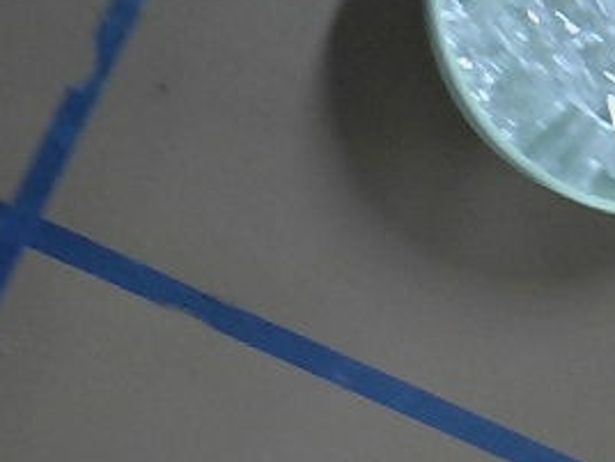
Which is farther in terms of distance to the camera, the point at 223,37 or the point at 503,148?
the point at 223,37

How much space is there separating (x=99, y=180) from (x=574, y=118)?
0.147 meters

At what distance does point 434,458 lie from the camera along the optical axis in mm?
345

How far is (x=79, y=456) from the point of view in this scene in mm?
328

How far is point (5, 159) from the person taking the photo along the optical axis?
0.327 metres

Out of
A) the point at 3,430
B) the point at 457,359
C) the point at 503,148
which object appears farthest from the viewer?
the point at 457,359

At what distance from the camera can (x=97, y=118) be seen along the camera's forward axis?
13.03 inches

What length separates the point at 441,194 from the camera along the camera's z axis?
1.138 ft

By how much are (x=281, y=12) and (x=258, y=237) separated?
0.234 ft

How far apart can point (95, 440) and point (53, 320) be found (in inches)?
1.55

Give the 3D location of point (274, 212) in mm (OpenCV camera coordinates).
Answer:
(-11, -6, 338)

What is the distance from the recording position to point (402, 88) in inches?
13.60

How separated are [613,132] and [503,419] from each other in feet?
0.326

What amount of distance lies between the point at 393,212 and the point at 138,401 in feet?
0.332

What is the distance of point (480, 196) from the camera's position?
0.349m

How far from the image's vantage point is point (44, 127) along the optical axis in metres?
0.329

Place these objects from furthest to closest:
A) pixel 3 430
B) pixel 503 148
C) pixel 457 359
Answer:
pixel 457 359 → pixel 3 430 → pixel 503 148

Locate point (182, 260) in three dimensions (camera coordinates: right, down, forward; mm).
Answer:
(-39, 9, 334)

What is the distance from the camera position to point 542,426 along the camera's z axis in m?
0.350

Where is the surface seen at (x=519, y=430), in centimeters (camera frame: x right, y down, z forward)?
(7.1, 6.6, 34.9)

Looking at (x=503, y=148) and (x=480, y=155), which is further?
(x=480, y=155)
